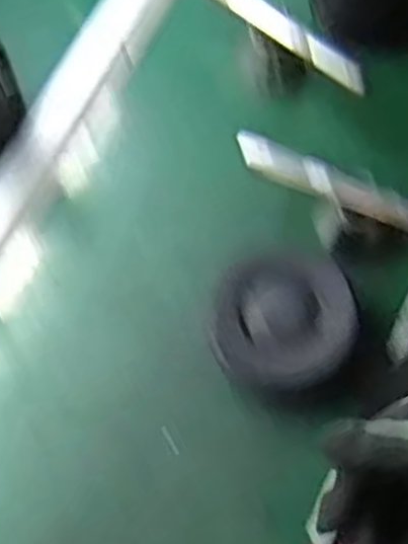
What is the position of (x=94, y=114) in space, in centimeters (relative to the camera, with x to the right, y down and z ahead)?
(-9.8, -14.1, 75.4)

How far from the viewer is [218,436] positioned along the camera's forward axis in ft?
2.071

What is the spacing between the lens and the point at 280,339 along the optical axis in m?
0.616

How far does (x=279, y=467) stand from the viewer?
610 millimetres

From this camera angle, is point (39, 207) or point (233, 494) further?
point (39, 207)

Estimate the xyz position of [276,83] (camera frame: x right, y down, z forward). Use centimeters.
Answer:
(6.8, -17.2, 74.7)

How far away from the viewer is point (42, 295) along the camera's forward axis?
0.689 meters

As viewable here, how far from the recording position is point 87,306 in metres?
0.685

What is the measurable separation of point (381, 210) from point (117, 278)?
228 mm

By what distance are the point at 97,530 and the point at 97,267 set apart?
0.217 meters

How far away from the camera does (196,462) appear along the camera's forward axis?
62.7cm

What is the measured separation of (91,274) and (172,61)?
0.223 meters

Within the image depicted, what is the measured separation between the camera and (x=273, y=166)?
0.648 meters

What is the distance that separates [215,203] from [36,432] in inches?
9.55

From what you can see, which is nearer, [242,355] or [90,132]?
[242,355]

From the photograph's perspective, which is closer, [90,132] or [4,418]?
[4,418]

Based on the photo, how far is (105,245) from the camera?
70.7 cm

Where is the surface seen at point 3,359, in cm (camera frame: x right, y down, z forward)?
(-16.2, 7.2, 67.1)

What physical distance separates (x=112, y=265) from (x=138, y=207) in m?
0.059

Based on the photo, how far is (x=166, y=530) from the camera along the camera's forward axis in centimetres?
61.4

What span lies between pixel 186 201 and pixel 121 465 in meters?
0.234
